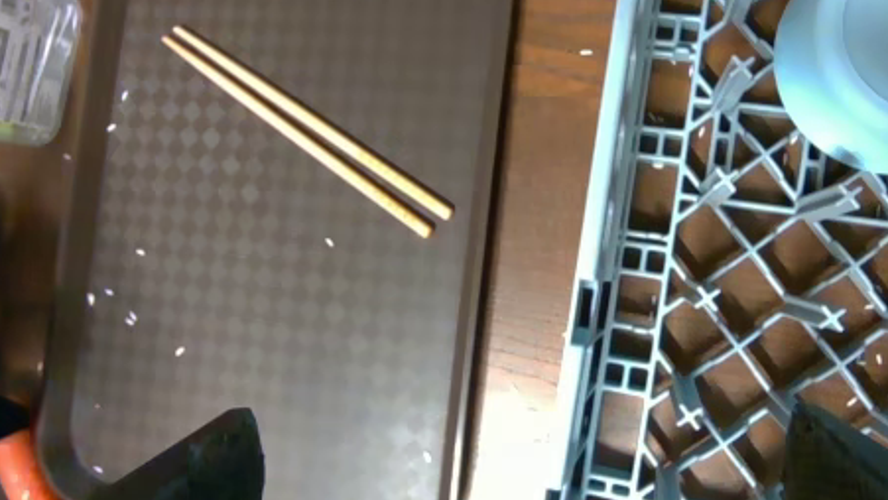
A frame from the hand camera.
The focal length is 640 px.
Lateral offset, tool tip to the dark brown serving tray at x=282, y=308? 163 millimeters left.
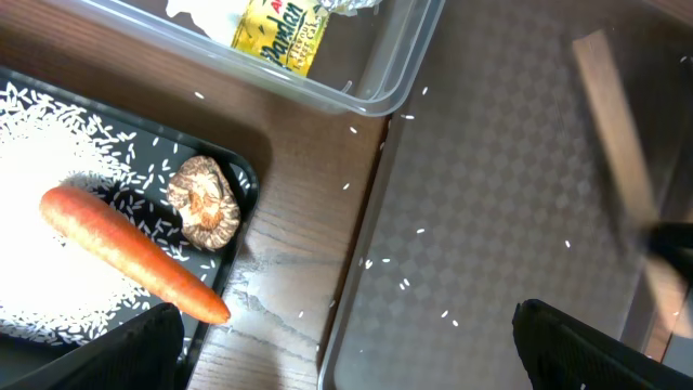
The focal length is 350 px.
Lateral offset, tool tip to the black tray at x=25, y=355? 219 millimeters left.
